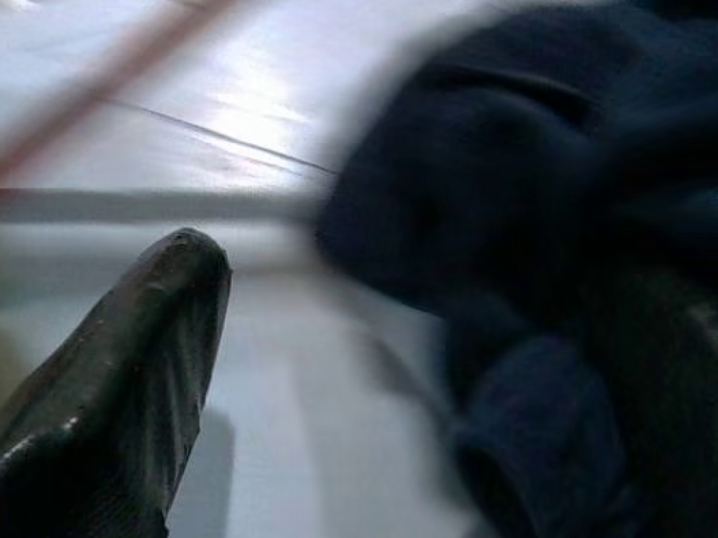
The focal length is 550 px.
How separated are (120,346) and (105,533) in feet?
0.068

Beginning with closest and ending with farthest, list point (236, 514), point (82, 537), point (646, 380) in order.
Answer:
1. point (82, 537)
2. point (646, 380)
3. point (236, 514)

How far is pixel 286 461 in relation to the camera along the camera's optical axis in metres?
0.115

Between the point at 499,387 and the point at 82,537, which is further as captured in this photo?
the point at 499,387

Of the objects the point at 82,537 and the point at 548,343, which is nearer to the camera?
the point at 82,537

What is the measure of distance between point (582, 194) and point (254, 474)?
8.2 cm

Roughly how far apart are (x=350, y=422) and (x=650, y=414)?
62 mm

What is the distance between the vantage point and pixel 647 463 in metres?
0.081

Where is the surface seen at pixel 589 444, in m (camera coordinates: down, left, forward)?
(0.027, -0.035, 0.085)

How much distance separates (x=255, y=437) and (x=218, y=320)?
3.4 cm

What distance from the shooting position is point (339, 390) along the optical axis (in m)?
0.125

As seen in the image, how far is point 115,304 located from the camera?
0.069m

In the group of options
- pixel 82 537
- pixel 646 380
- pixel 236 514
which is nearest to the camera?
pixel 82 537

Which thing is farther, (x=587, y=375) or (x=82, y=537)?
(x=587, y=375)

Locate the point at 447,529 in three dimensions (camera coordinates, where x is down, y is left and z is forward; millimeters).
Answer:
(49, -17, 106)

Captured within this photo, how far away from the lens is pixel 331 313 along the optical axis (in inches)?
5.37

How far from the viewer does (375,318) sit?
12.2 centimetres

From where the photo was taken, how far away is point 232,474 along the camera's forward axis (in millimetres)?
111

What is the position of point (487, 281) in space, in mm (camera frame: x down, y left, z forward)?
(2, -24, 106)

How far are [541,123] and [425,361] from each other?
51 mm

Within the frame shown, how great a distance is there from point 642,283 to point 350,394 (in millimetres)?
67

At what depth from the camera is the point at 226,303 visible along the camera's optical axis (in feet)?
0.325

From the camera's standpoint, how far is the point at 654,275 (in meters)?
0.082
